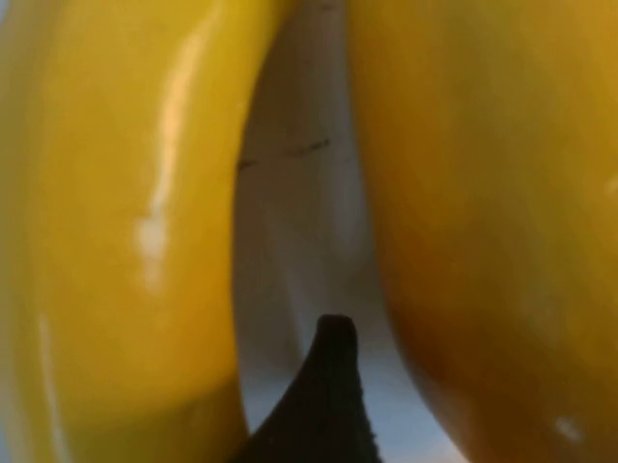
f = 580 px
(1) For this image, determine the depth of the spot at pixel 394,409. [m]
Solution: Approximately 0.14 metres.
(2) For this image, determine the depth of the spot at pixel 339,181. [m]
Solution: Approximately 0.13 metres.
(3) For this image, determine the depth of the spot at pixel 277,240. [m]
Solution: Approximately 0.13 metres.
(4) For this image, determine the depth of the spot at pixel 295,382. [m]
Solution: Approximately 0.09 metres.
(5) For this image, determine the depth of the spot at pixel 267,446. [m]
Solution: Approximately 0.07 metres.
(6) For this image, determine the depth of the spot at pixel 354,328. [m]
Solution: Approximately 0.11 metres.
